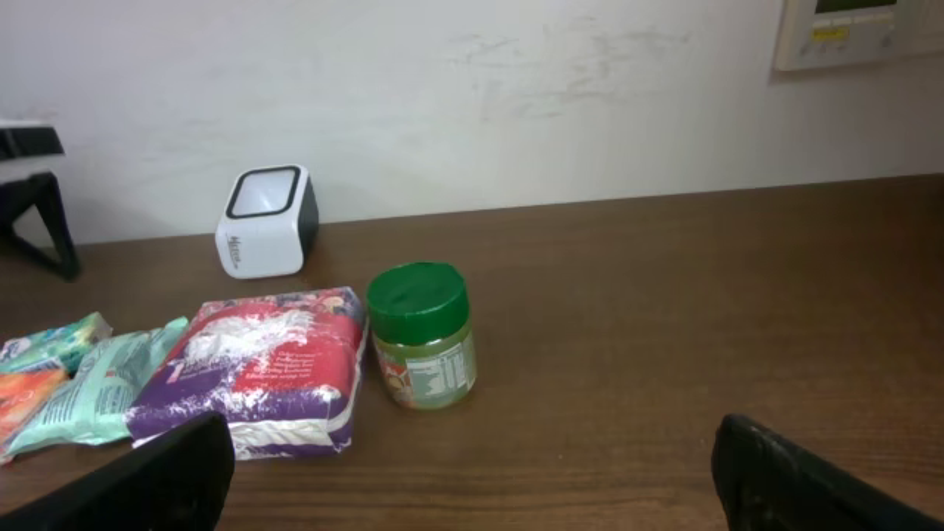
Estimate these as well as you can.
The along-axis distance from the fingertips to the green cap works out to 0.196 m.
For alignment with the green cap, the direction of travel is left.
